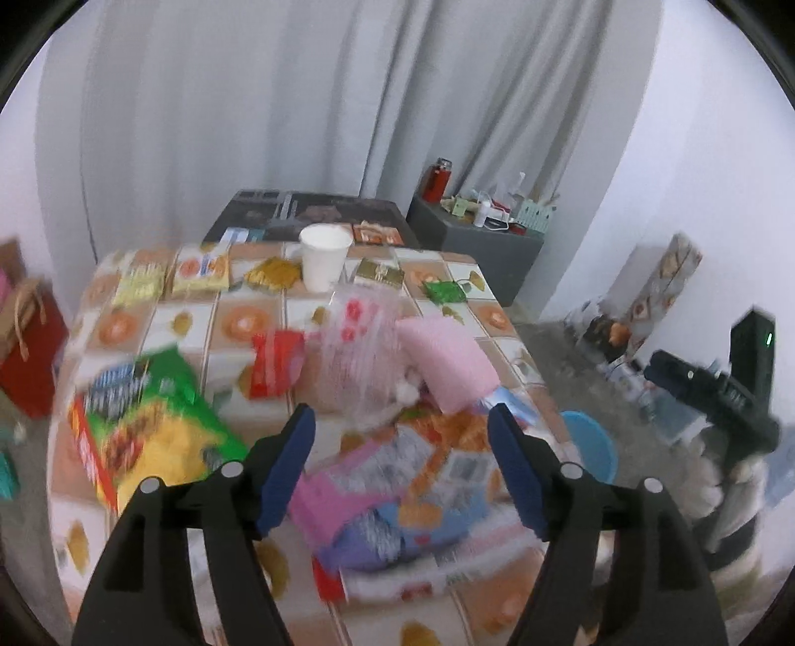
If the picture stays fixed, which way must the frame move to put the big green chip bag near (149, 437) in the centre, right or left? -> Left
Which side edge, left or right, could the big green chip bag near (149, 437) reach only after the longer sideways trip? -> Right
